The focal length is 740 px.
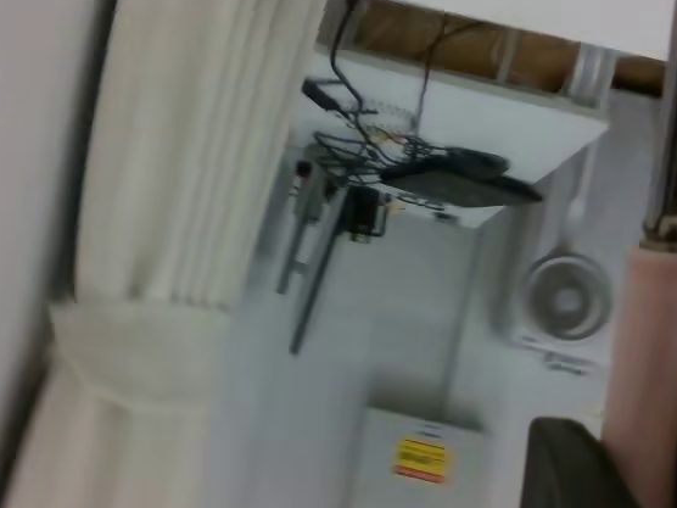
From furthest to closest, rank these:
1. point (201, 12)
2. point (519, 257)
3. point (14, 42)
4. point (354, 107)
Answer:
point (519, 257)
point (354, 107)
point (201, 12)
point (14, 42)

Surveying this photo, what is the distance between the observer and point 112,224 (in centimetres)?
62.8

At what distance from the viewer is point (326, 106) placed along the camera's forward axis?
129.8cm

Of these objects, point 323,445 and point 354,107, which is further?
point 323,445

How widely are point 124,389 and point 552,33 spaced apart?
0.50 metres

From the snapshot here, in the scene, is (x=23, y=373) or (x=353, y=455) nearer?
(x=23, y=373)

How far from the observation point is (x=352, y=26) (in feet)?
3.54

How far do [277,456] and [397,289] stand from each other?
2.180ft

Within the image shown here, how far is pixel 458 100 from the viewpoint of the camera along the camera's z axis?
1.11 meters

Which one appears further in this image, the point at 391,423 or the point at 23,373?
the point at 391,423

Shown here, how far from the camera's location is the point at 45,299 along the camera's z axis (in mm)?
669

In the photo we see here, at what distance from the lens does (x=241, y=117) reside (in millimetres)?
664

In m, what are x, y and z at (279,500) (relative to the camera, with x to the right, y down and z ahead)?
(-0.190, 0.793, 2.372)

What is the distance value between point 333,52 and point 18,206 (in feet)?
1.97

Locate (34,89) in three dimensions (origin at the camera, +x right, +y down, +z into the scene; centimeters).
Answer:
(-22.6, -12.3, 55.4)

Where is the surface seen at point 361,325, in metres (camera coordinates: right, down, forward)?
(0.073, 0.232, 2.380)

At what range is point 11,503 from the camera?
2.206 feet

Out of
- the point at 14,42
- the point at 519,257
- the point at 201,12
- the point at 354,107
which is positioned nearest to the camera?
the point at 14,42

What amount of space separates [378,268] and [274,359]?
0.45 m

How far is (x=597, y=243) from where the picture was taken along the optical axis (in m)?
1.95

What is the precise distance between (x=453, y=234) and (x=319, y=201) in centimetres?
66.5

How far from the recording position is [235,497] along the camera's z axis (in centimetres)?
237.9

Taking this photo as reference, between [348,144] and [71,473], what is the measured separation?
3.219 feet
